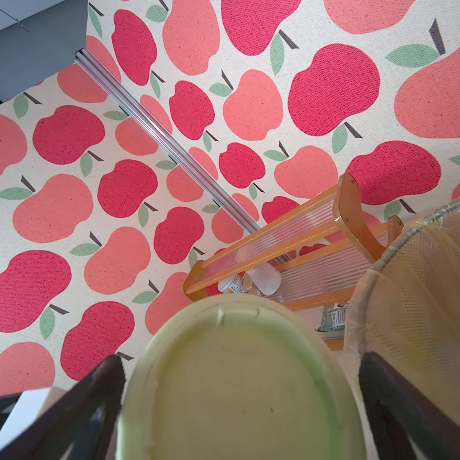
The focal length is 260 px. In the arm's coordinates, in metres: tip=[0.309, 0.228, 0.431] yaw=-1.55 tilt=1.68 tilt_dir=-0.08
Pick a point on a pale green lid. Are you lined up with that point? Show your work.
Pale green lid: at (239, 390)
Spot straight below the gripper: (239, 369)
Gap right in the image ≈ -0.002 m
Gap up in the image ≈ -0.006 m
Image right, in the arm's axes = (cos(yaw), sin(yaw)) = (cos(-1.55), sin(-1.55)) = (0.021, -1.000)
Image up, in the arm's axes = (-sin(yaw), cos(yaw)) = (1.000, 0.021)
Move = gap right * image right + gap up * image up = -0.002 * (0.021, -1.000) + (-0.006) * (1.000, 0.021) = (-0.006, 0.002) m
New position = tip + move = (0.309, 0.228) + (-0.006, 0.002) = (0.303, 0.230) m
Length of the move = sqrt((-0.006)^2 + 0.002^2) = 0.006 m
Lined up (within 0.02 m)? 0.006 < 0.02, so yes
